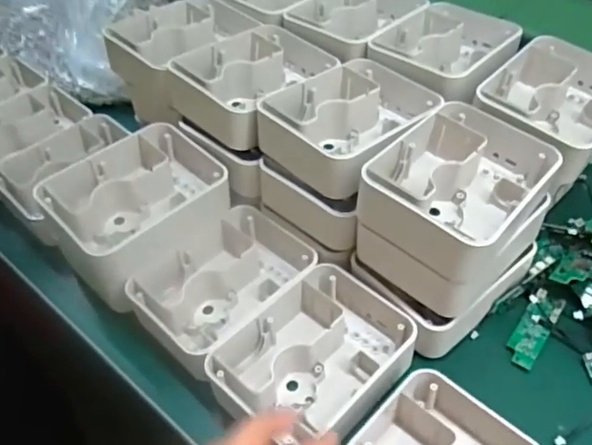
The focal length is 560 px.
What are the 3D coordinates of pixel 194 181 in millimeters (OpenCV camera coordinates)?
(-89, -36, 501)

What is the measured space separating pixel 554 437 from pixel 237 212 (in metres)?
0.296

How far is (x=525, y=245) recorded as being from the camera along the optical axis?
42.5cm

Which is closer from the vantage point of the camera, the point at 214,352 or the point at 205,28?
the point at 214,352

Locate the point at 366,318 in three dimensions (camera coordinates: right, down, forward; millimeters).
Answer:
(55, 75, 436)

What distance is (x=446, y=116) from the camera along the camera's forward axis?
420 millimetres

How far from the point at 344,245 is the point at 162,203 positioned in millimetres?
157

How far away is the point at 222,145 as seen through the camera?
46.5 centimetres

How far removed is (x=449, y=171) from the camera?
37.7 cm

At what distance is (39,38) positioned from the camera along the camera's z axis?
0.714 m

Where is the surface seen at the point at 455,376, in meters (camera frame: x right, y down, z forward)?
(0.117, 0.113, 0.406)

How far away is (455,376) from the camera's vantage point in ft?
1.332

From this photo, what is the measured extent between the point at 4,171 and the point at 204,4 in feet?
0.817

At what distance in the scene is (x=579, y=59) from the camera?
18.75 inches

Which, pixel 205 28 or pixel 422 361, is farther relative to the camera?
pixel 205 28

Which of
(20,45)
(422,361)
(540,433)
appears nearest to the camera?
(540,433)

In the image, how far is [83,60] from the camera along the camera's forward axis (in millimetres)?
658

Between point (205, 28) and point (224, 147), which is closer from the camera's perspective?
point (224, 147)

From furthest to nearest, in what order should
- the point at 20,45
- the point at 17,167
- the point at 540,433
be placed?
the point at 20,45 > the point at 17,167 > the point at 540,433

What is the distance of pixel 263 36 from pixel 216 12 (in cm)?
8.9

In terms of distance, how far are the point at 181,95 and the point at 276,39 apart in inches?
4.61

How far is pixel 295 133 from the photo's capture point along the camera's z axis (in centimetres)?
40.4

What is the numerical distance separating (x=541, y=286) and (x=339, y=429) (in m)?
0.206
